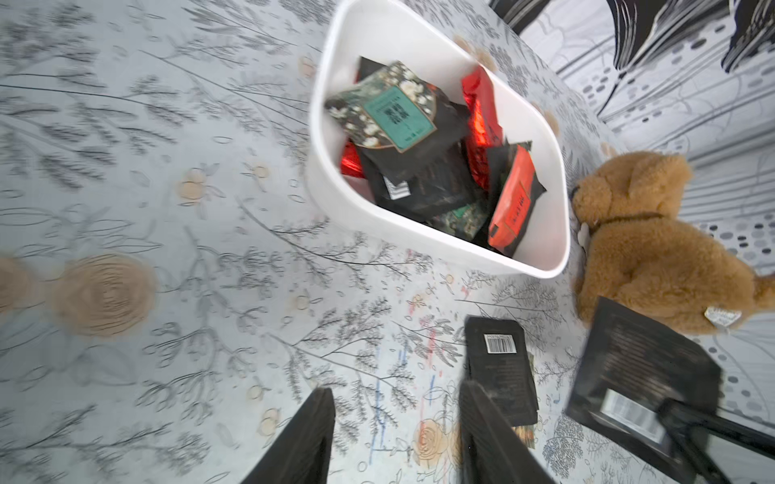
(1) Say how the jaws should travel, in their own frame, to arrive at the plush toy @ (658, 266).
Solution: 29.8 centimetres to the right; 7.0 centimetres down; 19.8 centimetres forward.
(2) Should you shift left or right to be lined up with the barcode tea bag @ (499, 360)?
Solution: Right.
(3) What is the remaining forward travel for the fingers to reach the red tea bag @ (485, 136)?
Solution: 16.7 centimetres.
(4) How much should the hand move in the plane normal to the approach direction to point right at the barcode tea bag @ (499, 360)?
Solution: 9.9 centimetres to the right; 11.6 centimetres down.
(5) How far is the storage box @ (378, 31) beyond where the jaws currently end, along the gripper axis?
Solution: 19.8 centimetres.
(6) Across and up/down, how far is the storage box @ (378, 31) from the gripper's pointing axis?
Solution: 1.1 centimetres to the left; 13.1 centimetres up.
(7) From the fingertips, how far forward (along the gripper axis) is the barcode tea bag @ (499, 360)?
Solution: 11.7 centimetres.
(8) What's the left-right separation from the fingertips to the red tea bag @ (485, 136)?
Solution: 7.5 centimetres to the right.
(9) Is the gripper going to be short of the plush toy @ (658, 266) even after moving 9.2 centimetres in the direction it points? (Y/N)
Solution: Y.
